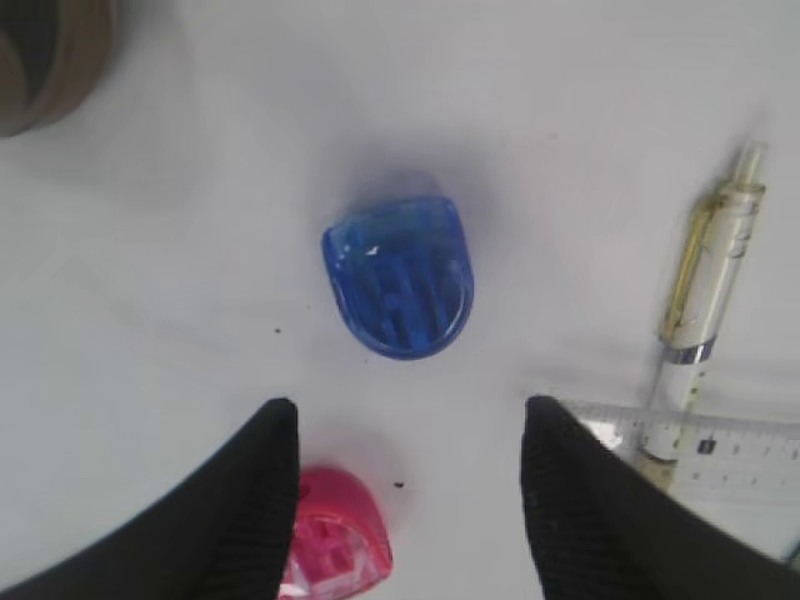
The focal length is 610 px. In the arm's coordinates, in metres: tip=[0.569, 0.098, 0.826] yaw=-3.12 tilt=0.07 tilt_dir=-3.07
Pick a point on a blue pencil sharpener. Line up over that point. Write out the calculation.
Blue pencil sharpener: pixel (398, 265)
Where the gripper would land: (398, 343)
Gap right in the image ~ -0.001 m
Gap up in the image ~ 0.020 m
Image right, in the arm's axes = (cos(yaw), sin(yaw)) = (cos(-3.12), sin(-3.12)) = (-1.000, -0.022)
Image up, in the arm's axes = (-sin(yaw), cos(yaw)) = (0.022, -1.000)
Move = gap right * image right + gap up * image up = -0.001 * (-1.000, -0.022) + 0.020 * (0.022, -1.000) = (0.001, -0.020) m
Goal = tip + move = (0.569, 0.098) + (0.001, -0.020) = (0.570, 0.078) m
Length of the move = sqrt(0.001**2 + (-0.020)**2) = 0.02002 m
Lined up already (within 0.02 m)? 0.02002 >= 0.02, so no
